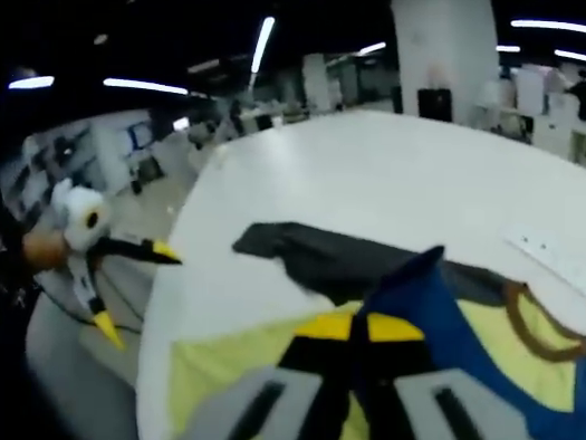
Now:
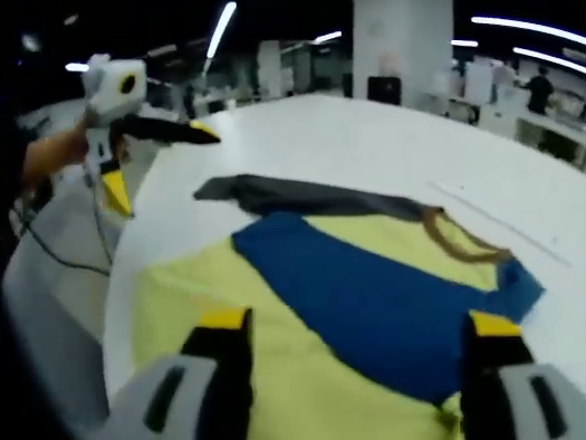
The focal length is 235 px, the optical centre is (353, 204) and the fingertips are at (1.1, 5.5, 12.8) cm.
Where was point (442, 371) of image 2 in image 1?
out of view
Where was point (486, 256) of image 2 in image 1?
[569, 350]
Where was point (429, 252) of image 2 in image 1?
[511, 350]
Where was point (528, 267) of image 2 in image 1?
out of view
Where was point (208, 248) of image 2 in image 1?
[250, 328]
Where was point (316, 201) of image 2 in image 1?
[381, 275]
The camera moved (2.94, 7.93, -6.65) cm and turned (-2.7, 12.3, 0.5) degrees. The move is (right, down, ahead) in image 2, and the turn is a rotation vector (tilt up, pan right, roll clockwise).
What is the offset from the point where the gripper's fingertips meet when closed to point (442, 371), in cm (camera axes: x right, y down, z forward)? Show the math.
In image 1: out of view, so can't triangulate
Depth ~ 14.1 cm
Right of the camera ~ 7.0 cm
Down from the camera ~ 13.2 cm
Offset = (right, down, depth) - fingertips = (7.0, 13.2, 14.1) - (1.1, 5.5, 12.8) = (5.9, 7.7, 1.3) cm
Between the fingers? no
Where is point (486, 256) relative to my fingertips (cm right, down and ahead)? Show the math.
In image 1: (569, 350)
Lens distortion: too large to triangulate
Depth ~ 25.1 cm
Right of the camera ~ 16.3 cm
Down from the camera ~ 6.4 cm
Offset = (right, down, depth) - fingertips = (16.3, 6.4, 25.1) - (1.1, 5.5, 12.8) = (15.2, 0.9, 12.3) cm
Between the fingers? no
